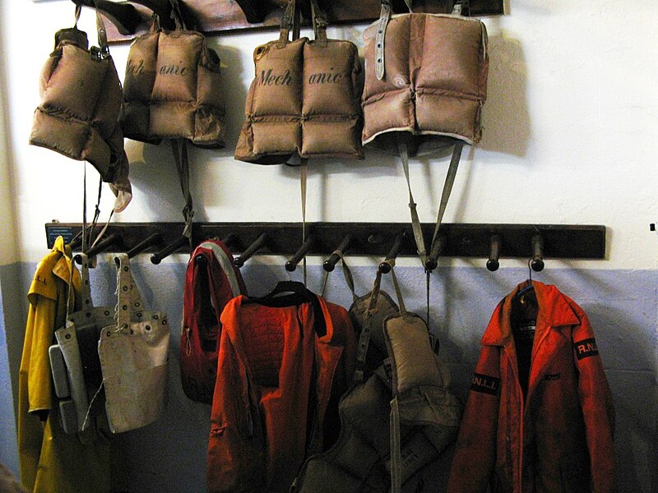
- How far is the beige life vest at pixel 84,108 from where the picture was taken? I need it in cm.
- 232 centimeters.
- check: width of the wooden peg rail at pixel 358,239 < 5.6 centimeters? Answer yes or no.
- No.
- The red bag is how far from the camera? I need it in cm.
- 247 centimeters.
- What's the end-to-end length of the wooden peg rail at pixel 358,239? I need it in cm.
- 183 centimeters.
- what is distance of the wooden peg rail at pixel 358,239 to the camera
I need it in cm.
- 248 centimeters.
- The length of the beige life vest at pixel 84,108 is what? I need it in cm.
- 58 centimeters.
- length the red bag please
I need it in cm.
- 52 centimeters.
